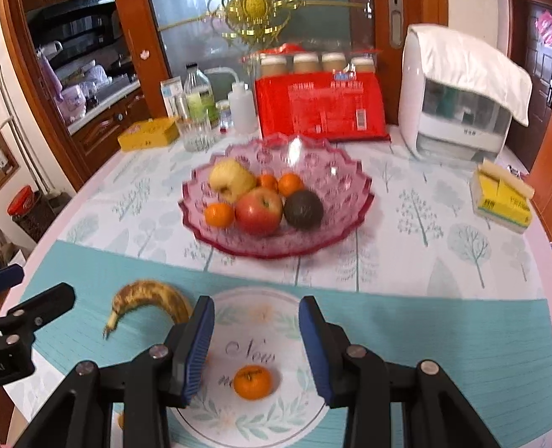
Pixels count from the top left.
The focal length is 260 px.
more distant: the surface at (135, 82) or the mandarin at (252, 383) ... surface at (135, 82)
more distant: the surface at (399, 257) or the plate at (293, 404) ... surface at (399, 257)
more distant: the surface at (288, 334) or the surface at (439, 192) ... surface at (439, 192)
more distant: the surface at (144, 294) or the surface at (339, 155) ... surface at (339, 155)
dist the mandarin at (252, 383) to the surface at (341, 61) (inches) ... 23
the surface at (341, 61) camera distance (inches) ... 18
